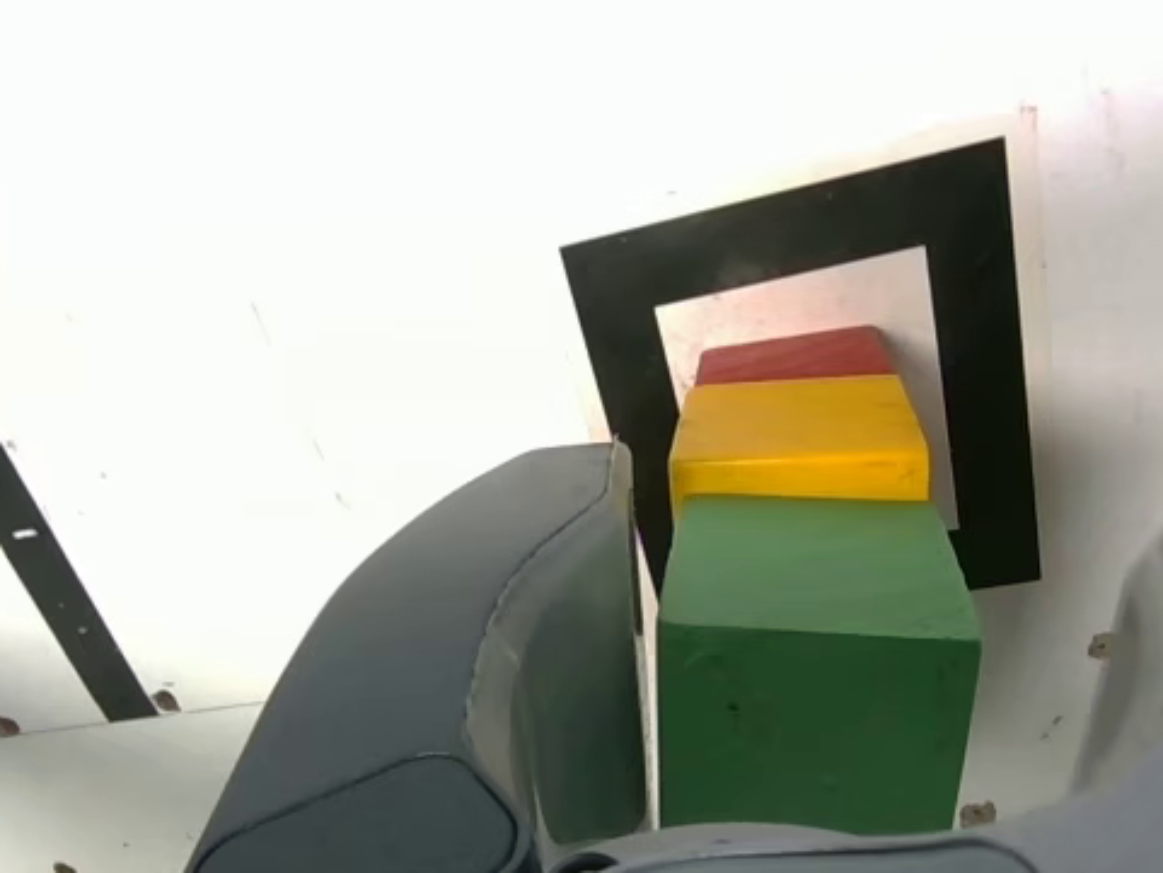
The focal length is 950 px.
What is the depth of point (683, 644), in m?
0.118
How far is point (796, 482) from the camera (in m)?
0.148
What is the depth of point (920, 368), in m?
0.217
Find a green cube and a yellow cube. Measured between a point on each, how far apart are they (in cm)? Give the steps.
Green cube: at (816, 617), depth ≈ 11.7 cm
Yellow cube: at (811, 436), depth ≈ 15.4 cm
Offset in the image plane ≈ 2.7 cm
Depth offset = 15.4 - 11.7 = 3.7 cm
Total distance = √(offset in the image plane² + depth offset²) = √(2.7² + 3.7²) = 4.6 cm
